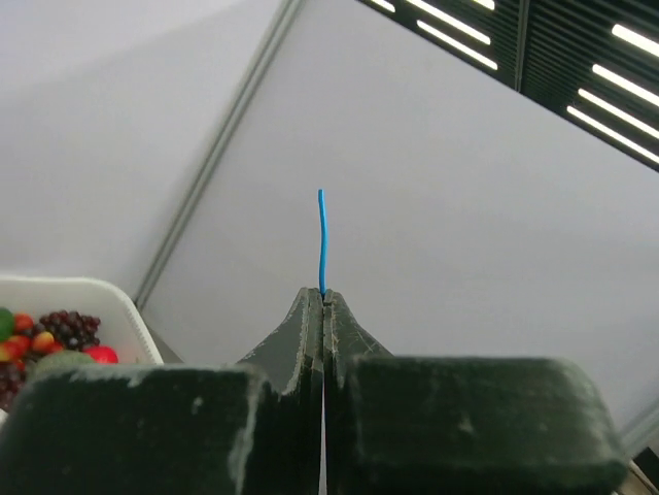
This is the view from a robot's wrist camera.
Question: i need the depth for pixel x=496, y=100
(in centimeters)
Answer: 72.6 centimeters

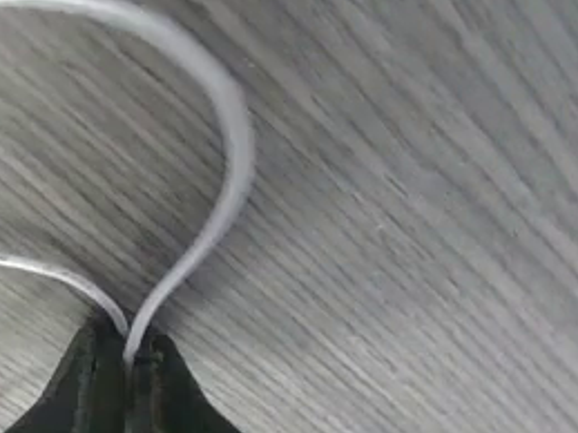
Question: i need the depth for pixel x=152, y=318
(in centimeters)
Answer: 14.4 centimeters

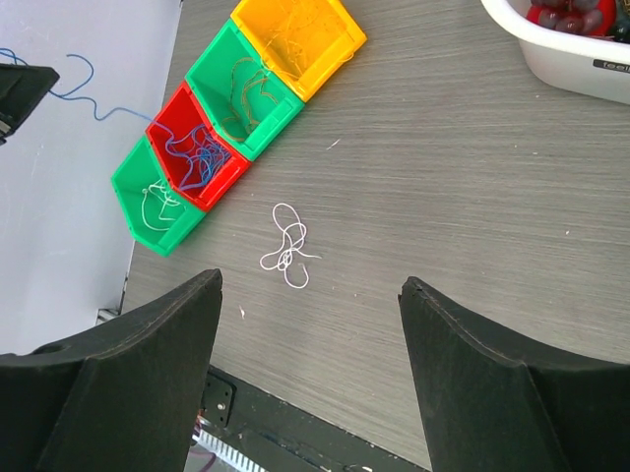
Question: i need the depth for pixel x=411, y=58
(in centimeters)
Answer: 50.1 centimeters

